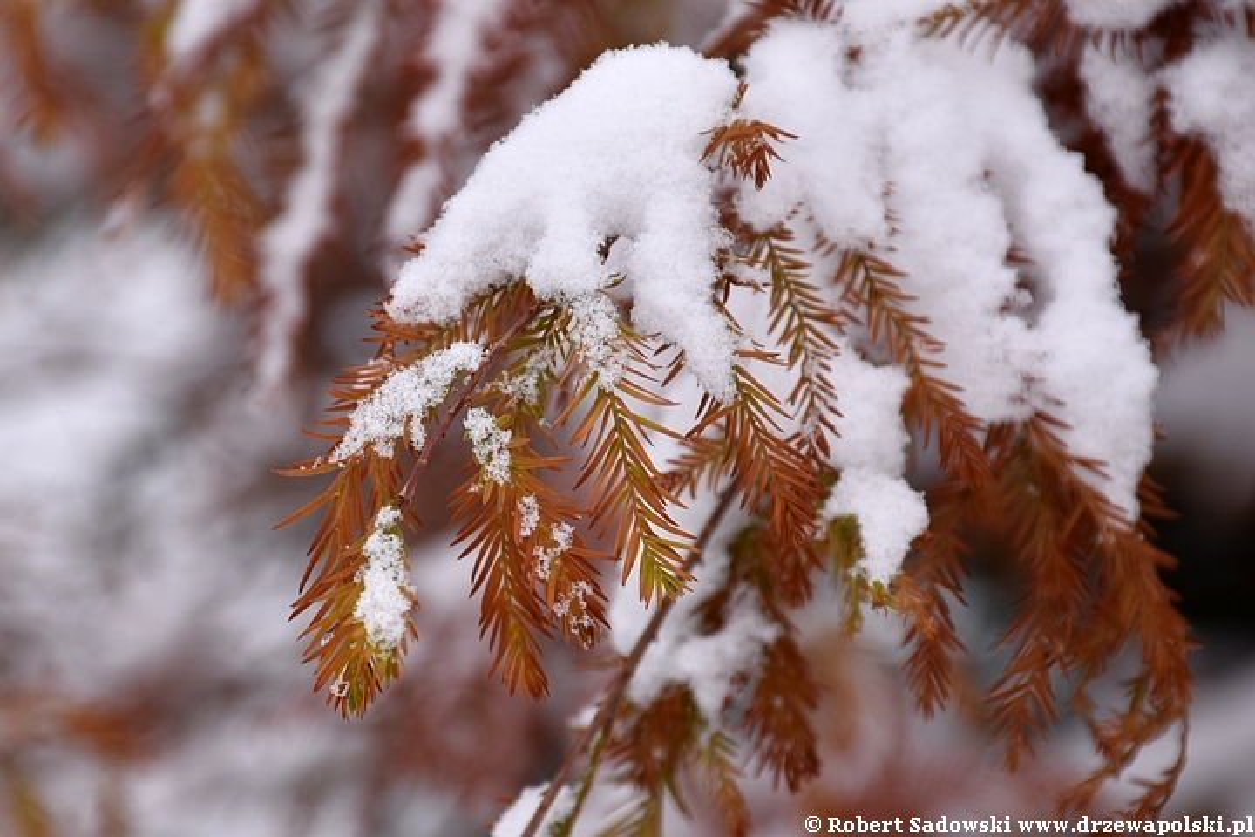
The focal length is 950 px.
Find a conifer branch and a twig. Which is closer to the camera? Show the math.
Conifer branch: at (915, 361), depth: about 23.0 cm
Twig: at (464, 401), depth: about 18.8 cm
Compare the depths: 18.8 < 23.0
Answer: twig
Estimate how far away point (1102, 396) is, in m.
0.245
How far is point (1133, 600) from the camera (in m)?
0.236
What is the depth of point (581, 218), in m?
0.204
